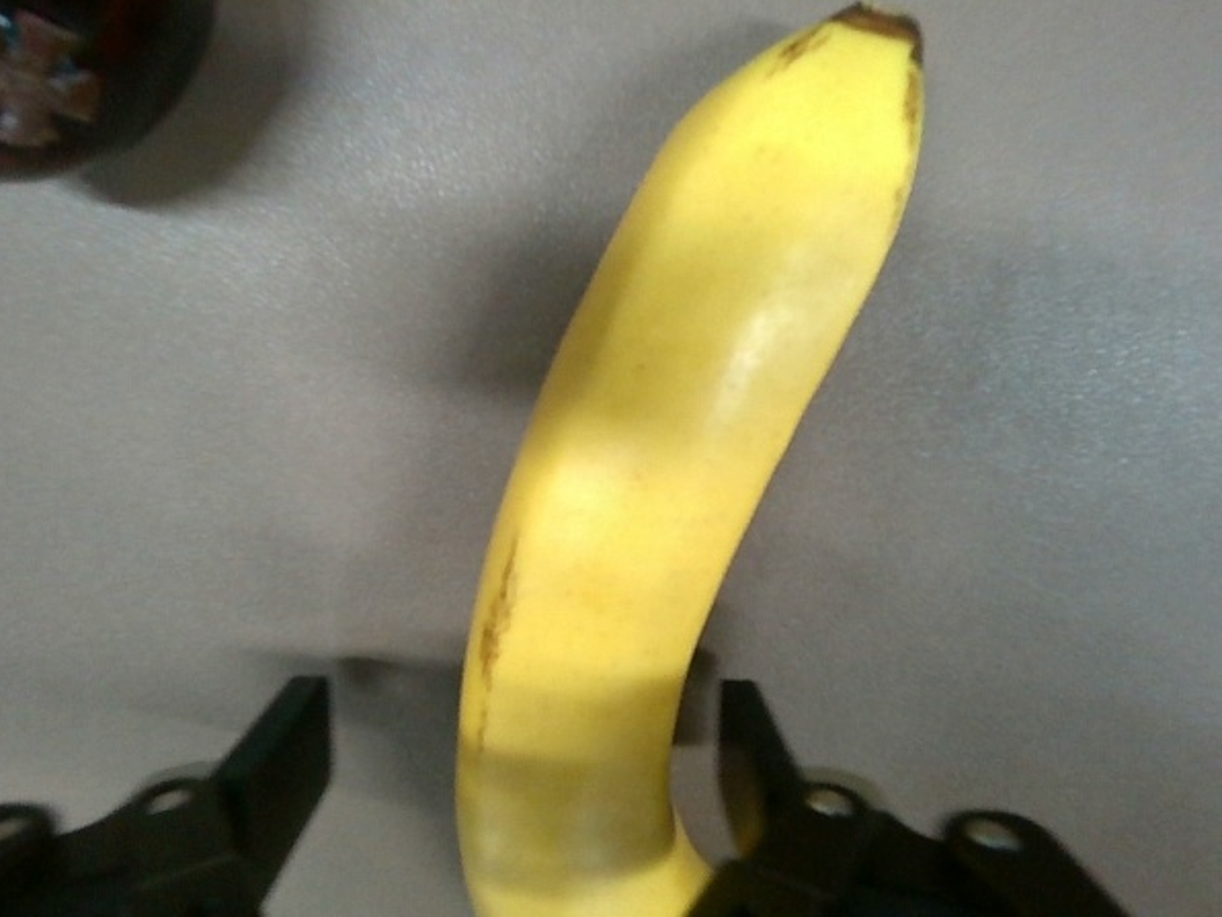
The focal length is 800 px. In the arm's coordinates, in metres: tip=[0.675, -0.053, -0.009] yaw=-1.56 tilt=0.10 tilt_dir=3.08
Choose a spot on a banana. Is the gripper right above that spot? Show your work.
Banana: at (679, 485)
Where the gripper would land: (522, 734)
Gap right in the image ~ 0.027 m
Gap up in the image ~ 0.063 m
Image right, in the arm's axes = (cos(yaw), sin(yaw)) = (cos(-1.56), sin(-1.56)) = (0.011, -1.000)
Image up, in the arm's axes = (-sin(yaw), cos(yaw)) = (1.000, 0.011)
Move = gap right * image right + gap up * image up = 0.027 * (0.011, -1.000) + 0.063 * (1.000, 0.011) = (0.063, -0.026) m
Goal = tip + move = (0.675, -0.053) + (0.063, -0.026) = (0.738, -0.079) m
Distance to move = sqrt(0.063**2 + (-0.026)**2) = 0.068 m
Lined up (within 0.02 m)? 0.068 >= 0.02, so no
